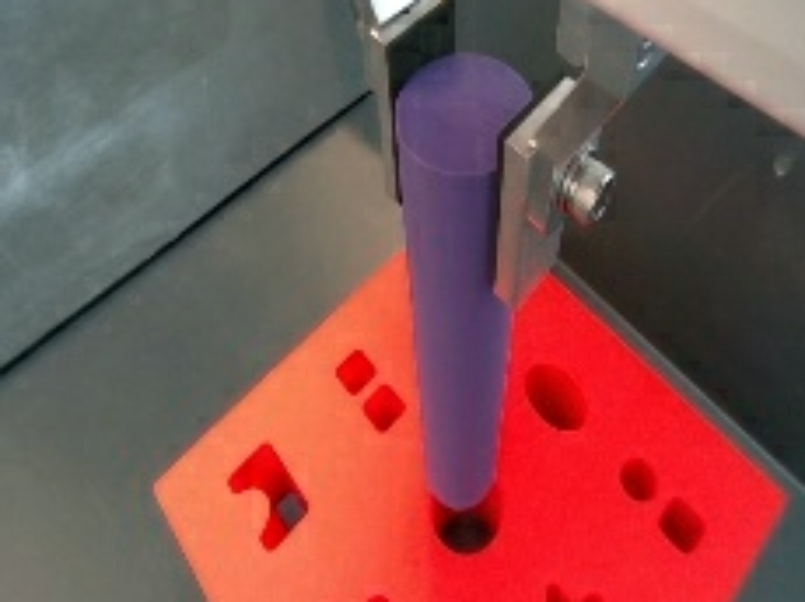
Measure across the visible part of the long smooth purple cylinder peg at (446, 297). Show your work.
Physical span ≈ 13.4 cm
Edge pixels: (430, 489), (467, 53)
Span in the image = √((467 - 430)² + (489 - 53)²) = 438 px
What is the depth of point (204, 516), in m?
0.273
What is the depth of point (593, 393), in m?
0.294
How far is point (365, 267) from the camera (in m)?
0.403
